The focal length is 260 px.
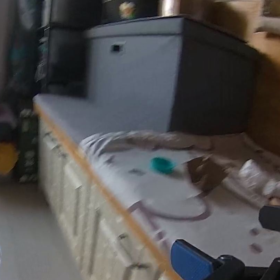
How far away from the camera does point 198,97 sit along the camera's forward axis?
73.5 cm

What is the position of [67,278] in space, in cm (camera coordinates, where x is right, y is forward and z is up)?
(-25.5, 83.4, -51.1)

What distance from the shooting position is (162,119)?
743mm

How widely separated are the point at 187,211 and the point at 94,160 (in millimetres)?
238

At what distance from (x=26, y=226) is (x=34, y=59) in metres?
1.077

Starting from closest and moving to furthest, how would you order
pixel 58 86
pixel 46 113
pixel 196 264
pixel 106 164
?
1. pixel 196 264
2. pixel 106 164
3. pixel 46 113
4. pixel 58 86

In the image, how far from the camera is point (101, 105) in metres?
1.094

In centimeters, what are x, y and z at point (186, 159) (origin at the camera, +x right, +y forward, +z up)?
(11.3, 62.7, -4.4)

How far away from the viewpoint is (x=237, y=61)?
2.553ft

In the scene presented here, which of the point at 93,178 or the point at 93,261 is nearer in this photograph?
the point at 93,178

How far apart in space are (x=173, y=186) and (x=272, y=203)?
0.224 metres

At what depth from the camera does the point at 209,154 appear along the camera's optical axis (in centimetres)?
70.7

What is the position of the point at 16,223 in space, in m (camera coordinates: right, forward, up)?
(-0.571, 1.066, -0.387)

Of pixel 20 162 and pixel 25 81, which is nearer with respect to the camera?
pixel 20 162

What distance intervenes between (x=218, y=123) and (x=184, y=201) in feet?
1.491

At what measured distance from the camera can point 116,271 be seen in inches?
21.50

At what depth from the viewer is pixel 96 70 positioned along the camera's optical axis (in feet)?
3.718

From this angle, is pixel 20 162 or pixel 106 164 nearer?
pixel 106 164

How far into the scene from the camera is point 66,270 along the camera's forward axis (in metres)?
0.870

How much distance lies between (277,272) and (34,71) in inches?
67.96

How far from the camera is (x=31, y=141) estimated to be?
1.361 m

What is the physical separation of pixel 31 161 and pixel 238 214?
1257 millimetres

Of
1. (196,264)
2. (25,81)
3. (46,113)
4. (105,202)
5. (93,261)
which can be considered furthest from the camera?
(25,81)
